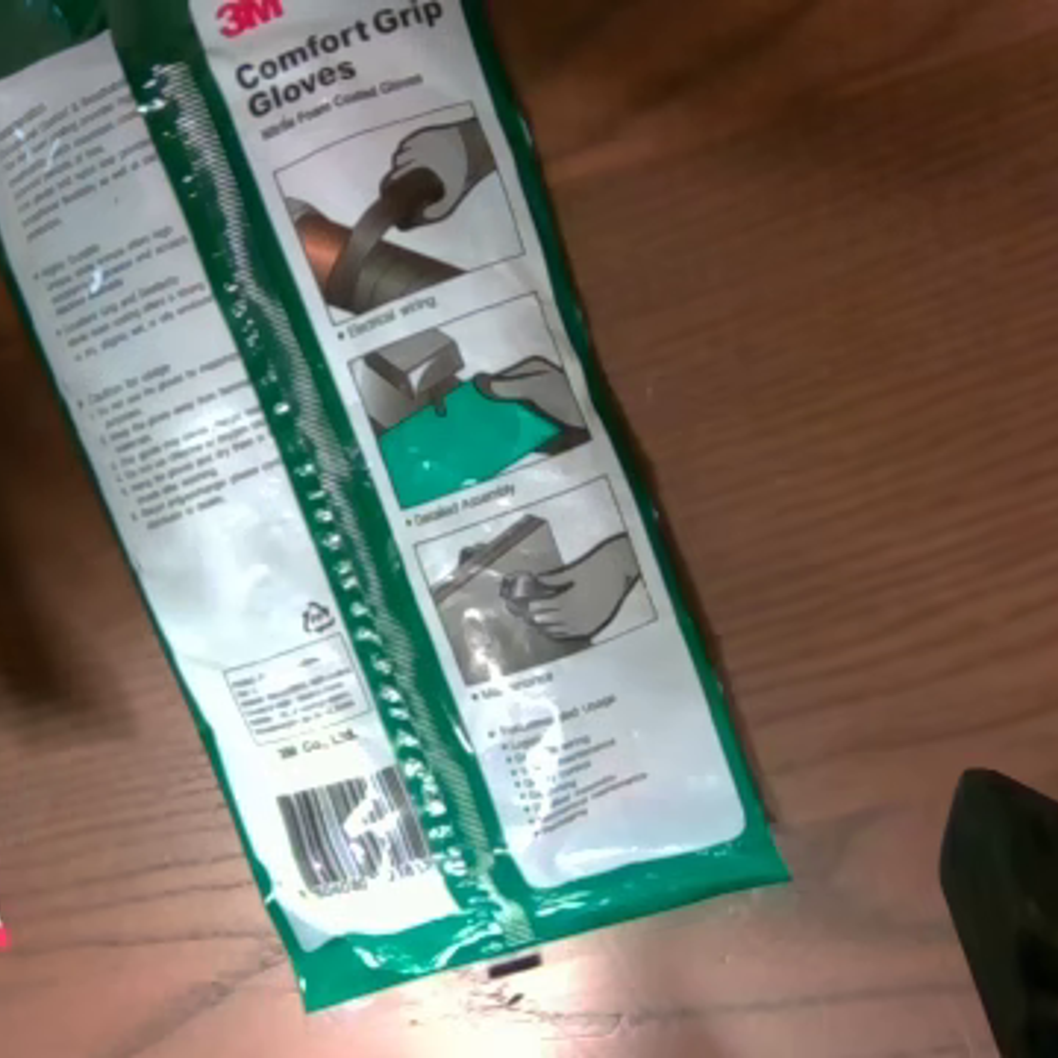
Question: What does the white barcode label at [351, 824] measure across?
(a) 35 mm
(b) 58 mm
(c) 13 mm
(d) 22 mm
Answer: (a) 35 mm

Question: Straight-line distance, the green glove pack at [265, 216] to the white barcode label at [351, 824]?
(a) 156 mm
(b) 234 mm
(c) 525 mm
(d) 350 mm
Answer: (a) 156 mm

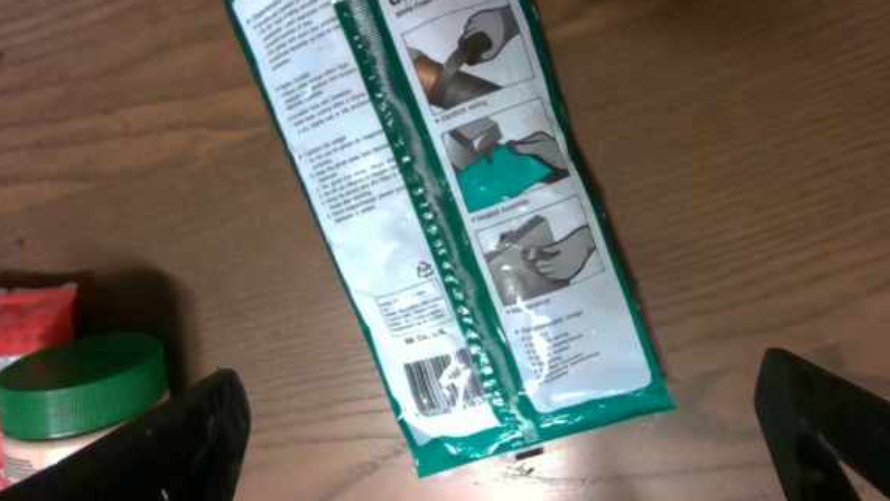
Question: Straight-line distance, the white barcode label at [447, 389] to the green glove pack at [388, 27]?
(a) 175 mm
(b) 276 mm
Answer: (a) 175 mm

